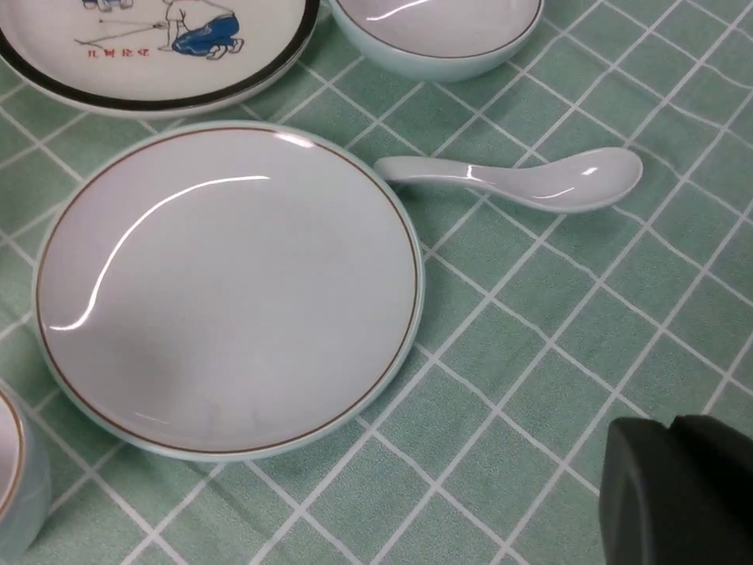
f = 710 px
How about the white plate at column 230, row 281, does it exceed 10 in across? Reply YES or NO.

NO

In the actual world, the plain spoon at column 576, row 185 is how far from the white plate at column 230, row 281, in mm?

192 mm

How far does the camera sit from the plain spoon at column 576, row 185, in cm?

38.9 cm

